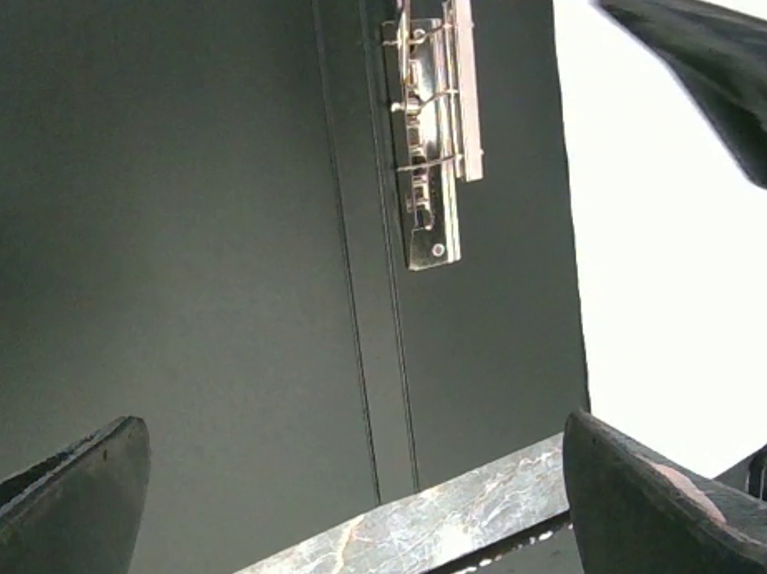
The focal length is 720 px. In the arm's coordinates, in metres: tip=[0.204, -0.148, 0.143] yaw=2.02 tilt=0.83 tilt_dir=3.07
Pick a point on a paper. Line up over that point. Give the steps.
Paper: at (694, 244)
Going straight down, the gripper lands at: (181, 331)
Gap right in the picture ≈ 0.288 m
Gap up in the picture ≈ 0.022 m
Picture right, in the arm's axes = (cos(yaw), sin(yaw)) = (cos(2.02), sin(2.02)) = (-0.434, 0.901)
Picture up, in the arm's axes = (-sin(yaw), cos(yaw)) = (-0.901, -0.434)
Move = gap right * picture right + gap up * picture up = 0.288 * (-0.434, 0.901) + 0.022 * (-0.901, -0.434) = (-0.145, 0.250) m
Goal = tip + move = (0.204, -0.148) + (-0.145, 0.250) = (0.059, 0.102) m
Length of the move = sqrt((-0.145)^2 + 0.250^2) = 0.289 m
Lined up to begin with (within 0.02 m)? 0.289 >= 0.02, so no
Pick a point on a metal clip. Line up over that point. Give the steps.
Metal clip: at (430, 63)
Going straight down, the gripper lands at: (181, 331)
Gap right in the picture ≈ 0.106 m
Gap up in the picture ≈ 0.101 m
Picture right, in the arm's axes = (cos(yaw), sin(yaw)) = (cos(2.02), sin(2.02)) = (-0.434, 0.901)
Picture up, in the arm's axes = (-sin(yaw), cos(yaw)) = (-0.901, -0.434)
Move = gap right * picture right + gap up * picture up = 0.106 * (-0.434, 0.901) + 0.101 * (-0.901, -0.434) = (-0.137, 0.052) m
Goal = tip + move = (0.204, -0.148) + (-0.137, 0.052) = (0.067, -0.096) m
Length of the move = sqrt((-0.137)^2 + 0.052^2) = 0.147 m
Lined up to begin with (within 0.02 m)? 0.147 >= 0.02, so no
